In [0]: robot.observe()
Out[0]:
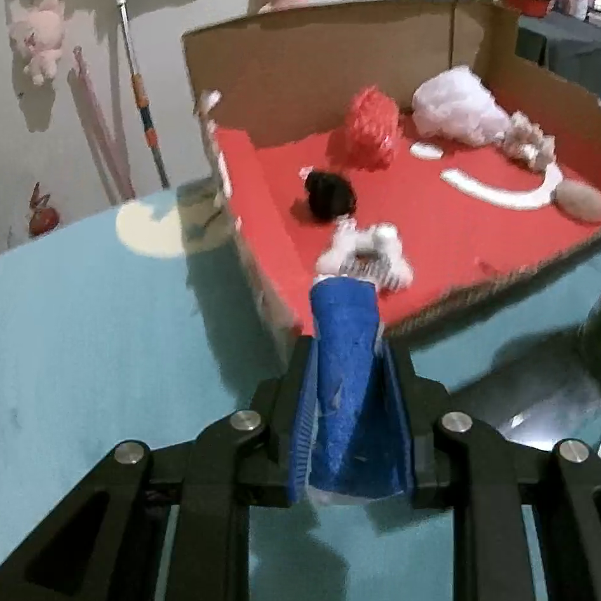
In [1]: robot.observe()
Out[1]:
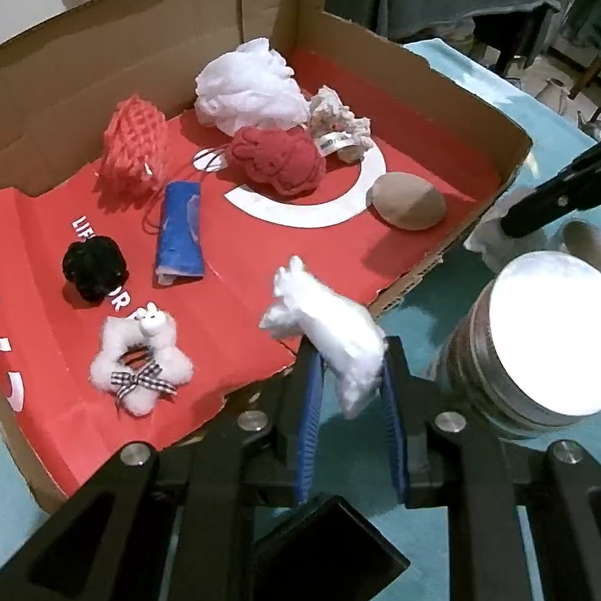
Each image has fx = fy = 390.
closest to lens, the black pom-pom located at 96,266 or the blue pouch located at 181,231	The black pom-pom
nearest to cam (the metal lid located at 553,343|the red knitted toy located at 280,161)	The metal lid
